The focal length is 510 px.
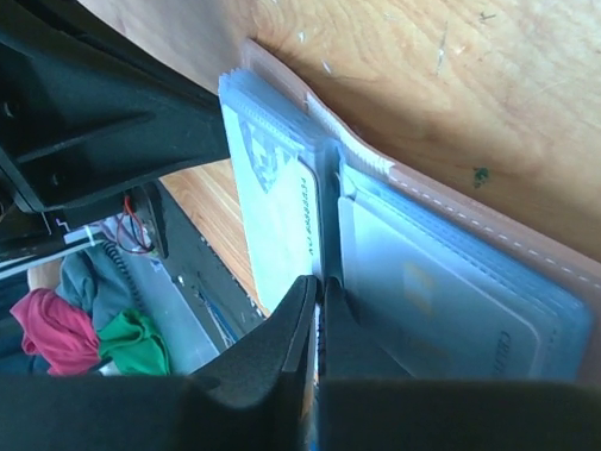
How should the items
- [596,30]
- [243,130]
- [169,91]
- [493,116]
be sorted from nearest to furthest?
[596,30], [493,116], [243,130], [169,91]

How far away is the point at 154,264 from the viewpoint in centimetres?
56.4

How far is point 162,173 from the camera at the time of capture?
19.7 centimetres

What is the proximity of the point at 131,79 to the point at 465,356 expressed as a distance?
139mm

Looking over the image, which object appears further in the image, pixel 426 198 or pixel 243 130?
pixel 243 130

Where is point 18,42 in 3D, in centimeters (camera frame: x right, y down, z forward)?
(-8.4, -5.5, 15.8)

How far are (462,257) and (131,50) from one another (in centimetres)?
14.4

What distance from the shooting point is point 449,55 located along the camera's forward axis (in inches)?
4.06

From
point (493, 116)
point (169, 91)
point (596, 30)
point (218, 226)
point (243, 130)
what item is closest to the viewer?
point (596, 30)

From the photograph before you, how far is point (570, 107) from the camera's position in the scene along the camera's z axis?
0.083 meters

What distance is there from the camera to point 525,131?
93 mm

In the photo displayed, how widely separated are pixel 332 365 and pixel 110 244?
880mm

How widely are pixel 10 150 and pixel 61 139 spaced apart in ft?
0.052

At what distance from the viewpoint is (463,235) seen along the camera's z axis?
10.1cm

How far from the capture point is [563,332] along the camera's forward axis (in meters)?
0.083

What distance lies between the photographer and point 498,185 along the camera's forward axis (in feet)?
0.341

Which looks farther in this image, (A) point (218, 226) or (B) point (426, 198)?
(A) point (218, 226)

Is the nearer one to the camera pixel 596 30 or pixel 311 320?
pixel 596 30

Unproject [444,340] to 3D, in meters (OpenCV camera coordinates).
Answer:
(0.031, 0.025, 0.107)

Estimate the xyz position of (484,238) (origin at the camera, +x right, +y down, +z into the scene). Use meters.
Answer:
(0.037, 0.003, 0.100)

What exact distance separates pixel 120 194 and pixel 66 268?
1.554 ft

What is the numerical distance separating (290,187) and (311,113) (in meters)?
0.021

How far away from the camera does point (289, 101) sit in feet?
0.481
